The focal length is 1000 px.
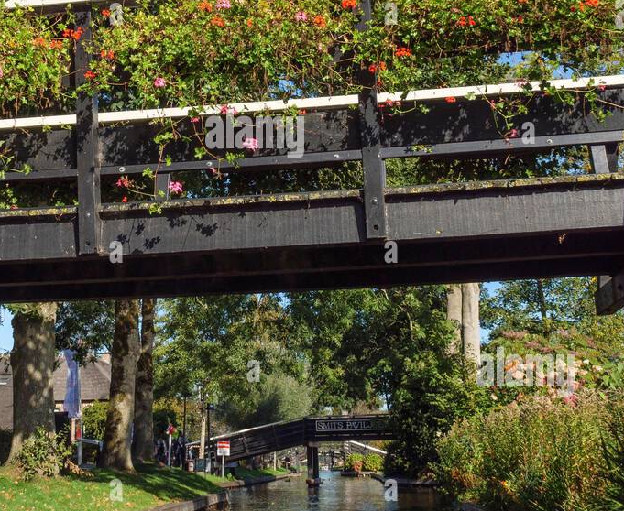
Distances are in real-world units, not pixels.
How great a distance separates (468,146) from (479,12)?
104cm

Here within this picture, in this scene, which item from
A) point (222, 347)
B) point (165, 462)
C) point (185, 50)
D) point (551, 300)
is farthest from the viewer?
point (551, 300)

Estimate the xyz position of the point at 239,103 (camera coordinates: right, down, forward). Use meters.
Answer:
(-0.54, -1.13, 7.37)

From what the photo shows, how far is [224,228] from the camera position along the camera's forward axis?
24.5 ft

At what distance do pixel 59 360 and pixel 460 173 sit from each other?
21.5 meters

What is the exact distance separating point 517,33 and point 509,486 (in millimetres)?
13109

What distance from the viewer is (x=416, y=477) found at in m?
38.8

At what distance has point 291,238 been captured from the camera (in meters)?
7.44

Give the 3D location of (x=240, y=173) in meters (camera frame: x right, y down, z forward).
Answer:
(-1.01, -1.15, 13.96)

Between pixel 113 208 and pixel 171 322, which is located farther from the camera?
pixel 171 322

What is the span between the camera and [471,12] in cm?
705

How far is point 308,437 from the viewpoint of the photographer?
2226 inches

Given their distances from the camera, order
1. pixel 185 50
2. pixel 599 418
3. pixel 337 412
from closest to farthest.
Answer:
pixel 185 50
pixel 599 418
pixel 337 412

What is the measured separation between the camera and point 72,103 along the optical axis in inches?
326

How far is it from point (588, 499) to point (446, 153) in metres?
7.68

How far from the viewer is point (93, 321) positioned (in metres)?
34.2

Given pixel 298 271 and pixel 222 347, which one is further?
pixel 222 347

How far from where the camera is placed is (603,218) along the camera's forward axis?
283 inches

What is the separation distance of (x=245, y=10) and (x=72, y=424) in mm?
31431

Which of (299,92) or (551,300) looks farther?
(551,300)

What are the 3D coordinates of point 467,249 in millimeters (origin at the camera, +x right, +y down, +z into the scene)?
(1250, -54, 8145)

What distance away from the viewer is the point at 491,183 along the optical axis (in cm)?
731

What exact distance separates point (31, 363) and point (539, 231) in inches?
628
